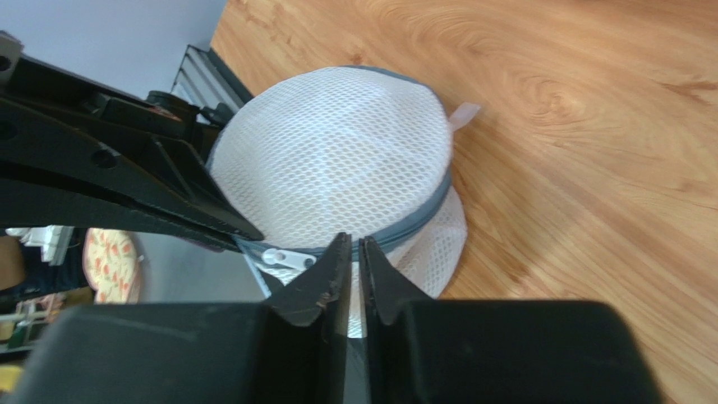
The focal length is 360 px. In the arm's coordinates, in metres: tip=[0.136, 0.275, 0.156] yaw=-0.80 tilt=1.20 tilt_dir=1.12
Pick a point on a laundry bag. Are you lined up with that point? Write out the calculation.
Laundry bag: at (327, 164)
Where the gripper would land if lowered vertically: (490, 251)
Gap right in the picture ≈ -0.040 m
Gap up in the picture ≈ 0.047 m
Picture right, in the arm's axes = (cos(yaw), sin(yaw)) = (cos(-0.80), sin(-0.80)) = (0.697, -0.717)
Picture up, in the arm's axes = (-sin(yaw), cos(yaw)) = (0.717, 0.697)
Move = gap right * picture right + gap up * picture up = -0.040 * (0.697, -0.717) + 0.047 * (0.717, 0.697) = (0.006, 0.061) m
Target = tip + move = (0.136, 0.275) + (0.006, 0.061) = (0.142, 0.336) m
Distance to move = sqrt(0.006^2 + 0.061^2) = 0.061 m
Lined up (within 0.02 m)? 0.061 >= 0.02, so no
